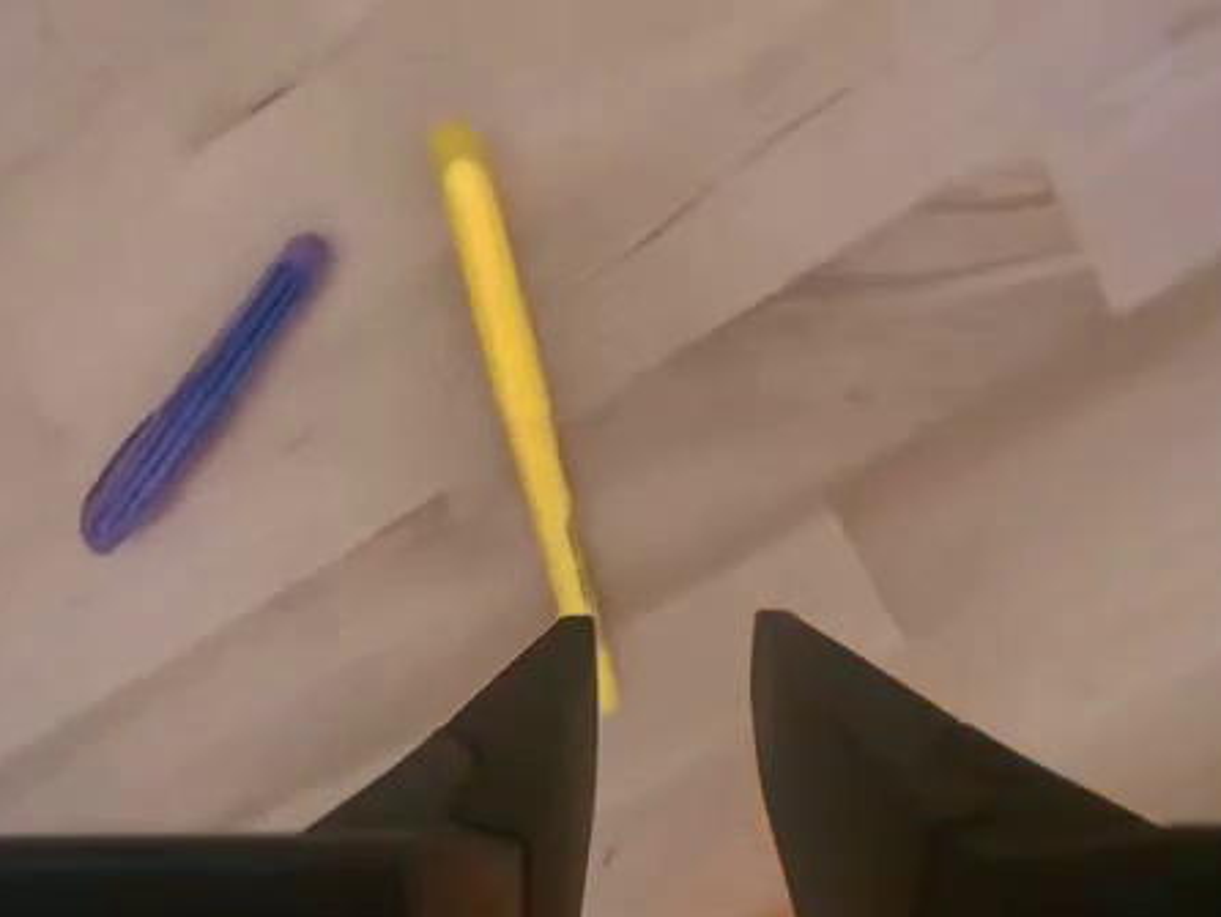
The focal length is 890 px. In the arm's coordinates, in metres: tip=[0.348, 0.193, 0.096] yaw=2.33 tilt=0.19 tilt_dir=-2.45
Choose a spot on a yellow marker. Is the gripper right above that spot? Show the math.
Yellow marker: at (472, 201)
Going straight down, the gripper lands at: (633, 500)
Error right in the image ~ -0.035 m
Error up in the image ~ 0.066 m
Image right, in the arm's axes = (cos(yaw), sin(yaw)) = (cos(2.33), sin(2.33)) = (-0.688, 0.725)
Image up, in the arm's axes = (-sin(yaw), cos(yaw)) = (-0.725, -0.688)
Move = error right * image right + error up * image up = -0.035 * (-0.688, 0.725) + 0.066 * (-0.725, -0.688) = (-0.024, -0.071) m
Goal = tip + move = (0.348, 0.193) + (-0.024, -0.071) = (0.324, 0.122) m
Length of the move = sqrt((-0.024)**2 + (-0.071)**2) = 0.075 m
Lined up (within 0.02 m)? 0.075 >= 0.02, so no
